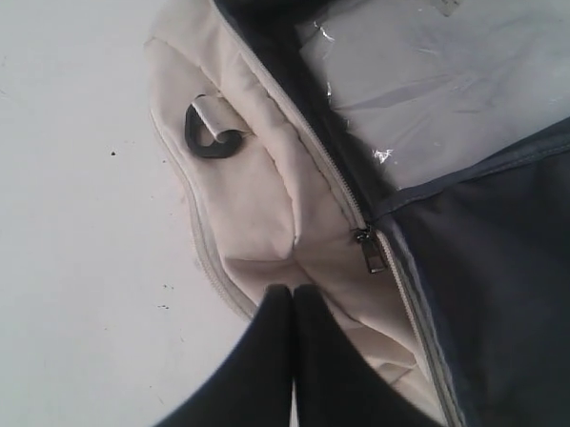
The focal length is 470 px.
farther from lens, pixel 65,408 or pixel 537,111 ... pixel 65,408
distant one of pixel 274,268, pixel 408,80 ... pixel 408,80
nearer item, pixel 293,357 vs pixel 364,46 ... pixel 293,357
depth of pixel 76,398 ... 0.372m
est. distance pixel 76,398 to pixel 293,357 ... 0.343m
